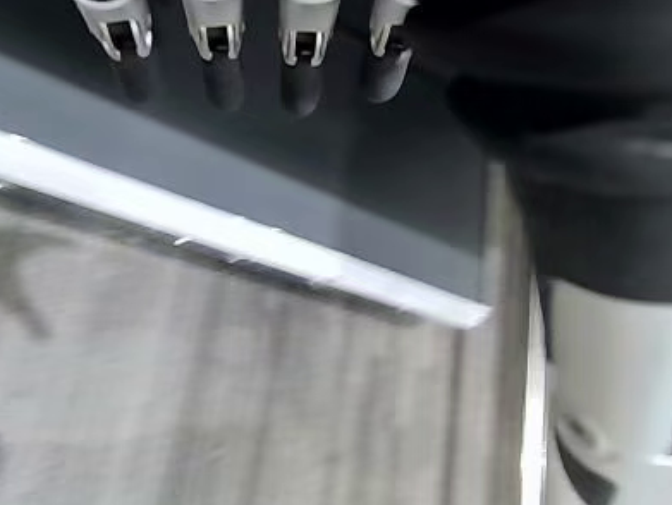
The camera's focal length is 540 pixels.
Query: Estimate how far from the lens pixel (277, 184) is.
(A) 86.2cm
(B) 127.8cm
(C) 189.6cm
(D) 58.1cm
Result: (D) 58.1cm
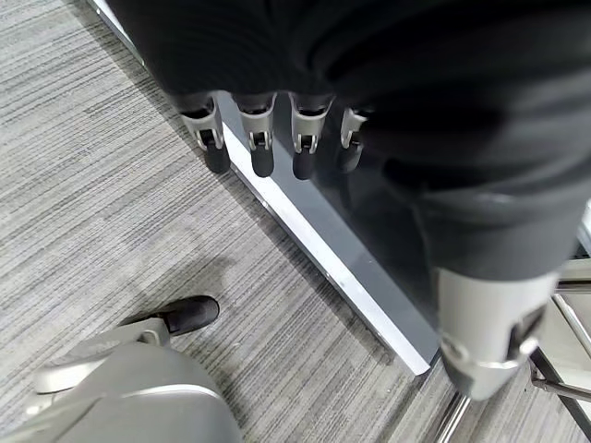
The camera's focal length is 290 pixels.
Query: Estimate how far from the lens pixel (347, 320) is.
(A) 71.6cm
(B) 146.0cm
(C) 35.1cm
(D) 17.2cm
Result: (A) 71.6cm
